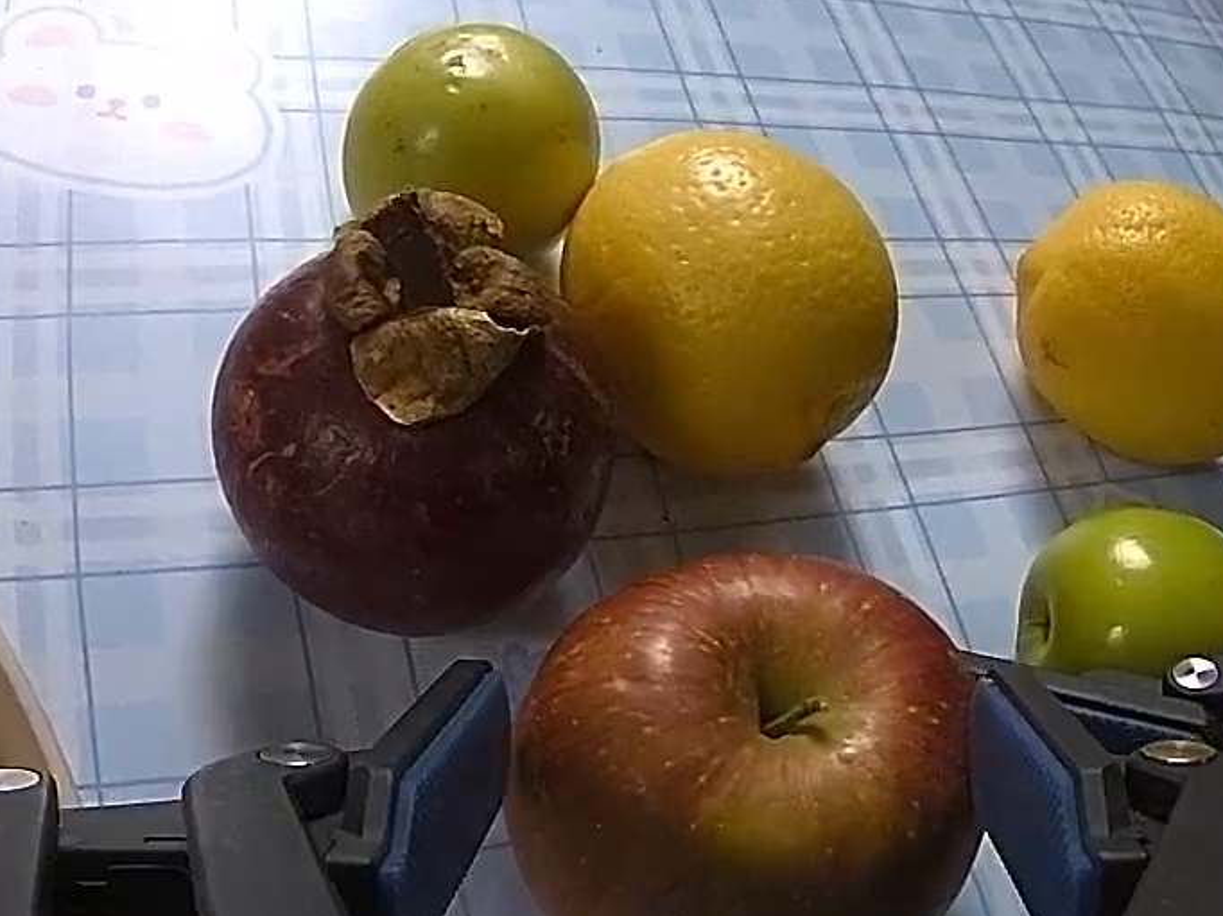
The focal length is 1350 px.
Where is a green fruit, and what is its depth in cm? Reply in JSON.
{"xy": [476, 112], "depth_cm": 22.2}
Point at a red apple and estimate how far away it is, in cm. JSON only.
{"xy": [745, 743], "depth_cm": 14.9}
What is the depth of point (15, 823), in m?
0.08
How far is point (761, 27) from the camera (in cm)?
33.1
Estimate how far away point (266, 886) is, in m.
0.08
